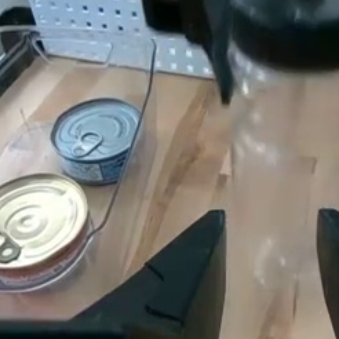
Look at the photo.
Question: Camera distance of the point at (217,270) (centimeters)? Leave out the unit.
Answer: 8.3

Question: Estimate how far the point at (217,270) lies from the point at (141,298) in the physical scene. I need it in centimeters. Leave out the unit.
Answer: 2.2

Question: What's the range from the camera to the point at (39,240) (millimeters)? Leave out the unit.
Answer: 333

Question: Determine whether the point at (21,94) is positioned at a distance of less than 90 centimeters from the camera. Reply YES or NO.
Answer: YES

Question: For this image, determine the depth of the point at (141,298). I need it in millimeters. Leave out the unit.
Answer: 65

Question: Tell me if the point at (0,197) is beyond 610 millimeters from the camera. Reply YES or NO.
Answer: NO

